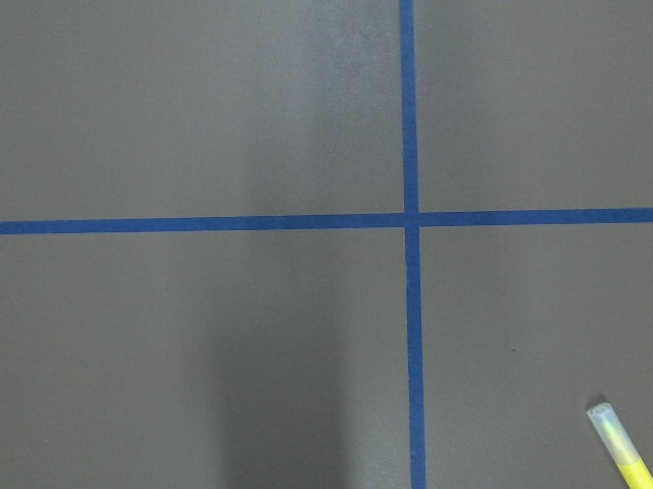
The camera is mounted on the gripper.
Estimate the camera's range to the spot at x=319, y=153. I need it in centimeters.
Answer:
about 34.1 cm
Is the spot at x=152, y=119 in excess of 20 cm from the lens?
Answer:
yes
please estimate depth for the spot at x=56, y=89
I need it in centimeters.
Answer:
about 36.2 cm
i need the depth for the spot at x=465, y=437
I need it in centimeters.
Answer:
about 31.9 cm
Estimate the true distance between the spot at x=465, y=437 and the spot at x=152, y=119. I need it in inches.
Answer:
about 12.6 in
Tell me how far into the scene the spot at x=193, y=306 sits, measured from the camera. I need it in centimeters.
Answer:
about 34.1 cm
